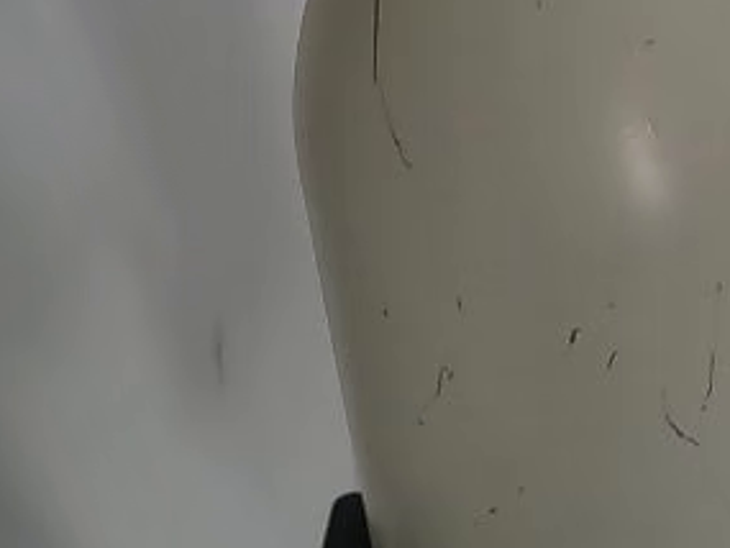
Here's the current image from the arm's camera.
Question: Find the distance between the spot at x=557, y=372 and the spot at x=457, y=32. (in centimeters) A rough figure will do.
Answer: 4

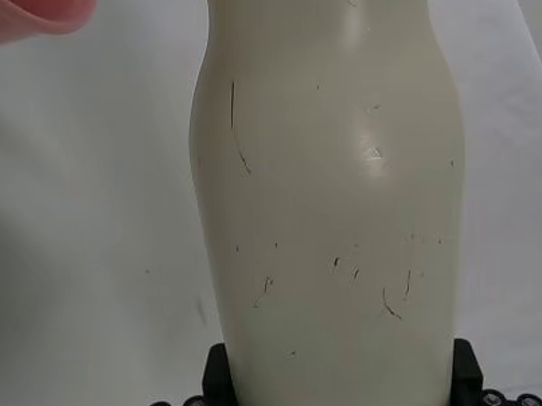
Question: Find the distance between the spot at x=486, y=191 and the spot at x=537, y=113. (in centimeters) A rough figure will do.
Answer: 10

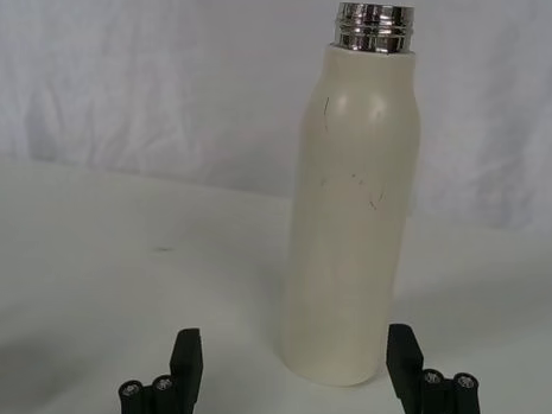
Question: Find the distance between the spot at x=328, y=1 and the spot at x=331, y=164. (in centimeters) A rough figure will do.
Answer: 36

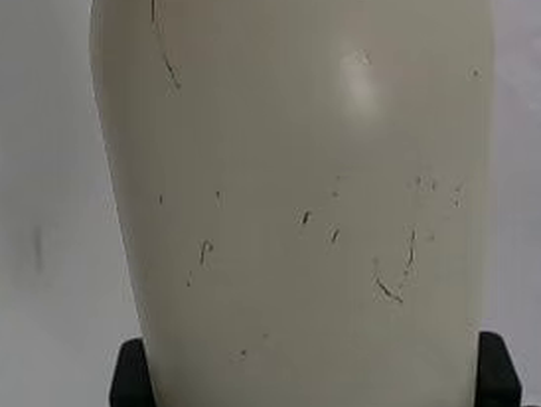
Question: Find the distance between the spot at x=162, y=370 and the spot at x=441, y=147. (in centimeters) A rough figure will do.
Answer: 7

